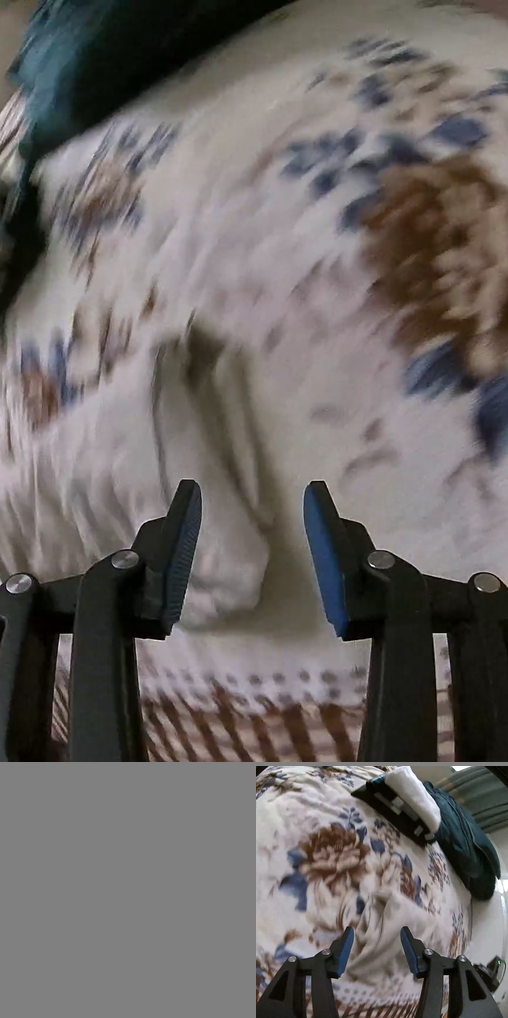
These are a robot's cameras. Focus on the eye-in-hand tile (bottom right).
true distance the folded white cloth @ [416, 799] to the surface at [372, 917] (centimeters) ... 35.3
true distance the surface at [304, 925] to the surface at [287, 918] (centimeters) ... 2.8
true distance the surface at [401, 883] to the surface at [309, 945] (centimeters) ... 23.2
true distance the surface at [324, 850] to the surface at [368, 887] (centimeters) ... 10.6
